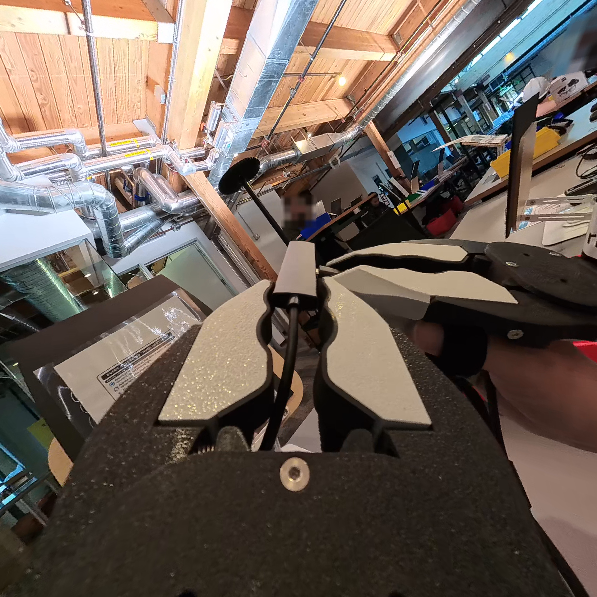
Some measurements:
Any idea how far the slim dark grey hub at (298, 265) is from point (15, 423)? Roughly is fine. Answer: 778 cm
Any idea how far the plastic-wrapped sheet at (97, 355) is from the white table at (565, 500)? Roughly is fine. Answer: 61 cm
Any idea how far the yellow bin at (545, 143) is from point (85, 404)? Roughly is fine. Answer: 220 cm
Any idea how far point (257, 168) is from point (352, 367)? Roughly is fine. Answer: 234 cm
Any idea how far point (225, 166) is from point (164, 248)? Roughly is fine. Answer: 160 cm
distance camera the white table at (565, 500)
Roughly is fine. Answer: 24 cm
